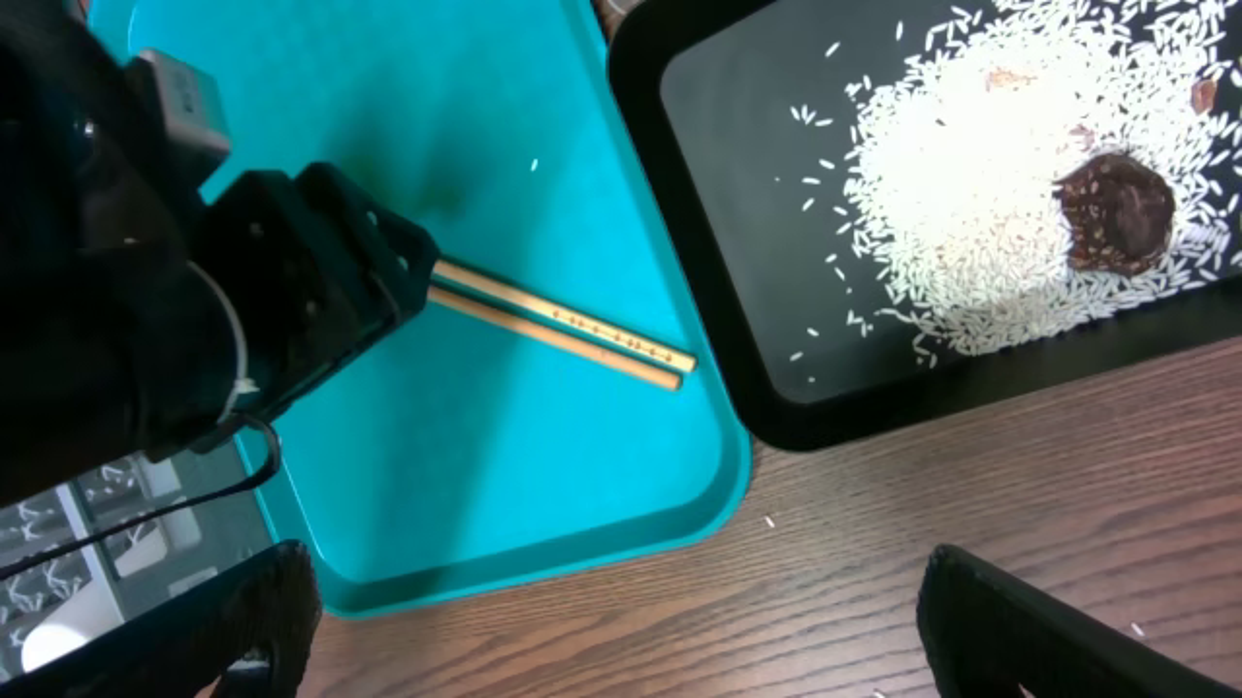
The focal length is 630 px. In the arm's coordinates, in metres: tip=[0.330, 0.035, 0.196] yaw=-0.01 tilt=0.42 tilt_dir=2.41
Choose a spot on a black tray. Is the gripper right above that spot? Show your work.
Black tray: at (751, 245)
Where the gripper would land: (761, 358)
Gap right in the image: about -0.007 m
Gap up in the image: about 0.051 m
Image right, in the arm's axes = (cos(yaw), sin(yaw)) = (cos(-0.01), sin(-0.01)) = (1.000, -0.010)
Image up, in the arm's axes = (-sin(yaw), cos(yaw)) = (0.010, 1.000)
Move = gap right * image right + gap up * image up = -0.007 * (1.000, -0.010) + 0.051 * (0.010, 1.000) = (-0.006, 0.051) m
Target = tip + move = (0.330, 0.035) + (-0.006, 0.051) = (0.324, 0.086) m
Length of the move = sqrt((-0.006)^2 + 0.051^2) = 0.051 m
Lined up (within 0.02 m)? 0.051 >= 0.02, so no
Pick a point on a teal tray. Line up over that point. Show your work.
Teal tray: at (497, 468)
Where the gripper would land: (761, 358)
Gap right in the image: about -0.137 m
Gap up in the image: about -0.068 m
Image right, in the arm's axes = (cos(yaw), sin(yaw)) = (cos(-0.01), sin(-0.01)) = (1.000, -0.010)
Image up, in the arm's axes = (-sin(yaw), cos(yaw)) = (0.010, 1.000)
Move = gap right * image right + gap up * image up = -0.137 * (1.000, -0.010) + (-0.068) * (0.010, 1.000) = (-0.138, -0.067) m
Target = tip + move = (0.330, 0.035) + (-0.138, -0.067) = (0.192, -0.032) m
Length of the move = sqrt((-0.138)^2 + (-0.067)^2) = 0.153 m
Already lined up (within 0.02 m)? 0.153 >= 0.02, so no
